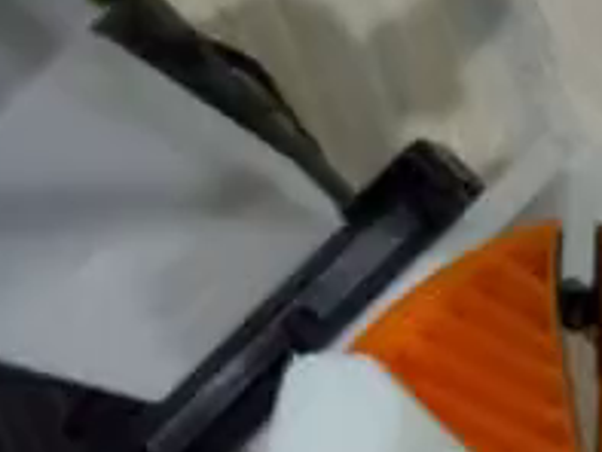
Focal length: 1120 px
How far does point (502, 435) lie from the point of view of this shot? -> Approx. 14.2 cm
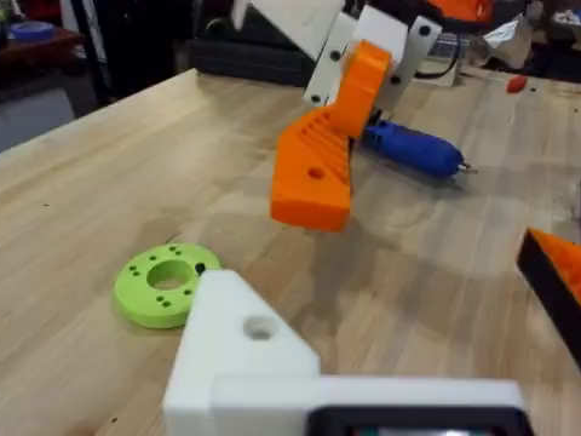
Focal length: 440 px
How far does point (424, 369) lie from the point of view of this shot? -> Approx. 32.4 cm
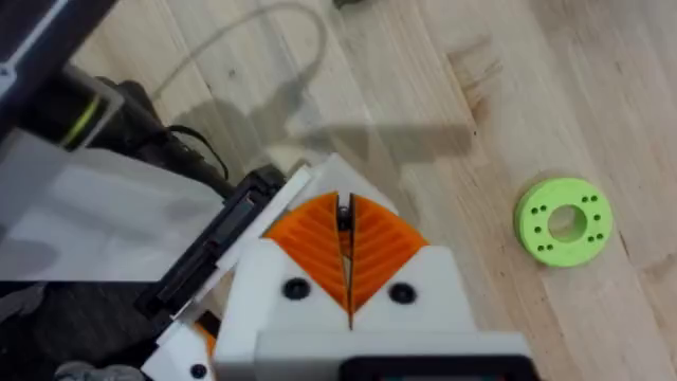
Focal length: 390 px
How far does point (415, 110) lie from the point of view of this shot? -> Approx. 38.5 cm
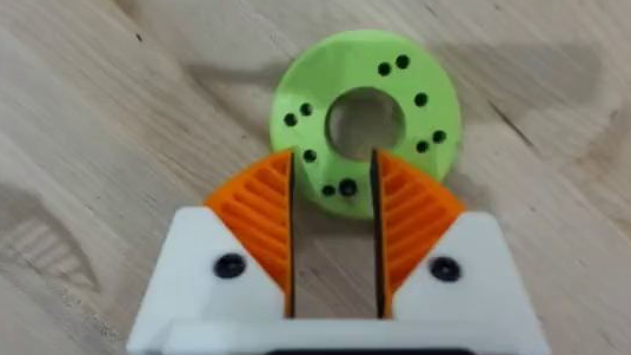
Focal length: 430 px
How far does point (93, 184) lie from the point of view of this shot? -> Approx. 23.3 cm
